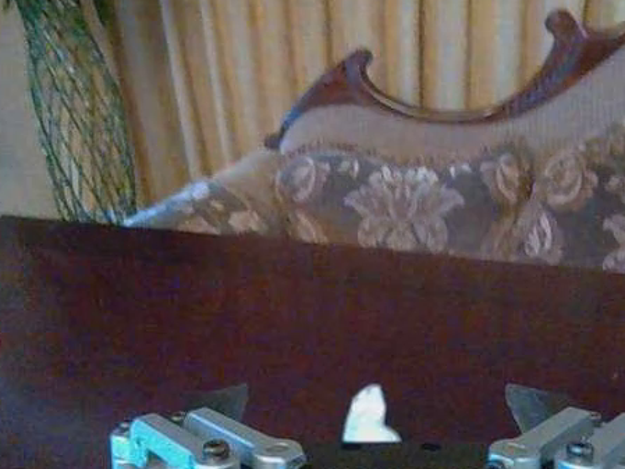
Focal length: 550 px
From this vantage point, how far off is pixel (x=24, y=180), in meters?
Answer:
2.765 meters
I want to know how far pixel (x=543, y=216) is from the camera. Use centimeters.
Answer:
130.5 centimeters
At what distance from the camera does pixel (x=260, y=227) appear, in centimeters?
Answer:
145.8 centimeters
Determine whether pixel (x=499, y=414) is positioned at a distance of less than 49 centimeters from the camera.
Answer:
yep
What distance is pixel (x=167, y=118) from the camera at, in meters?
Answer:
2.668 meters
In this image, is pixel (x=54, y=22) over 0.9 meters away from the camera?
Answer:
yep
